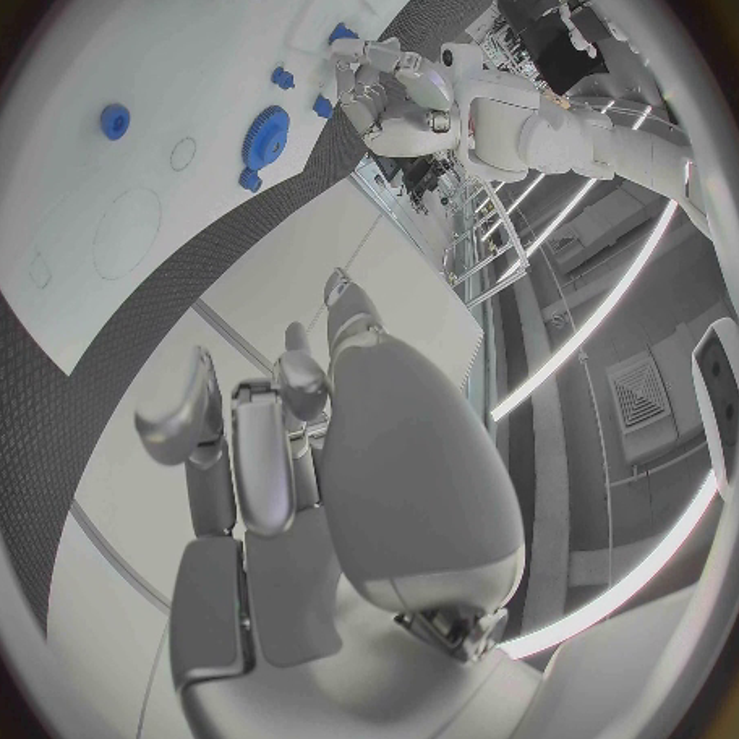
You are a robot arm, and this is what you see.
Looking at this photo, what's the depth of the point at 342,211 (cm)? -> It's 103.1 cm away.
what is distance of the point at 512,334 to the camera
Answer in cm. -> Maybe 279.7 cm.
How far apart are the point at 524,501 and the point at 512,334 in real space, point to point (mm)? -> About 1886 mm.
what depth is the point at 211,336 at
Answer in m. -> 0.735 m, roughly.
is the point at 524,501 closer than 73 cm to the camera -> No
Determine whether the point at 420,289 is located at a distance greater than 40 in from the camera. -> Yes
